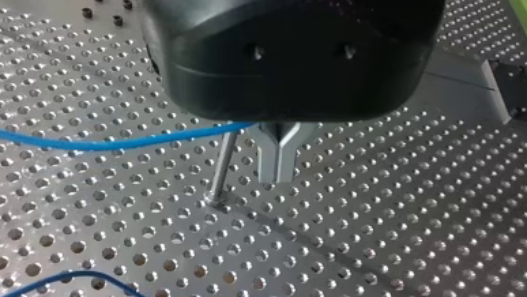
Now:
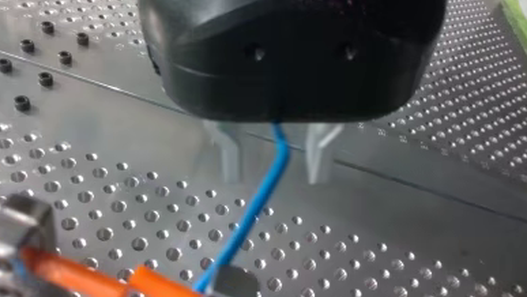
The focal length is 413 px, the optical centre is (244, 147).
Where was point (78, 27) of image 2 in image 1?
out of view
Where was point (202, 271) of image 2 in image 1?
hidden
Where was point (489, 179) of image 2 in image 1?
[448, 57]
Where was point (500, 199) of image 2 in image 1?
[455, 70]
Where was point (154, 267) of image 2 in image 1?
hidden
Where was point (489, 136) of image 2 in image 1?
[452, 29]
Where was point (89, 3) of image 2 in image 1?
out of view
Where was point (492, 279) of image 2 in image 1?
[442, 116]
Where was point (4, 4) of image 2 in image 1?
out of view
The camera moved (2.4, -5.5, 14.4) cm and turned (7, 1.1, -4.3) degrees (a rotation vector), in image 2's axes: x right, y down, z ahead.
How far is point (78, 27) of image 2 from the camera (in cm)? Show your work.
Same point in image 1: out of view, so can't triangulate
Depth ≈ 36.0 cm
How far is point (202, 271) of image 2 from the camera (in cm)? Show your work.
Same point in image 1: hidden, so can't triangulate
Depth ≈ 23.4 cm
